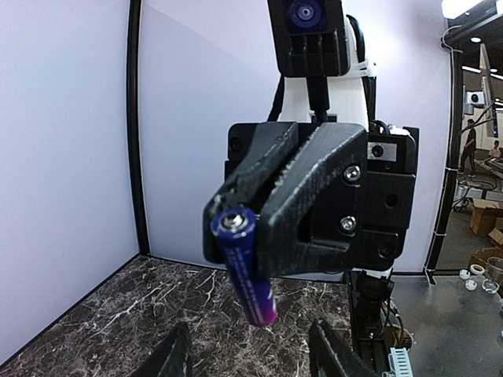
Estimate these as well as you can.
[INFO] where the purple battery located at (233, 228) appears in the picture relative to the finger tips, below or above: Above.
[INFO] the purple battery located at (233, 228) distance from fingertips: 5.7 centimeters.
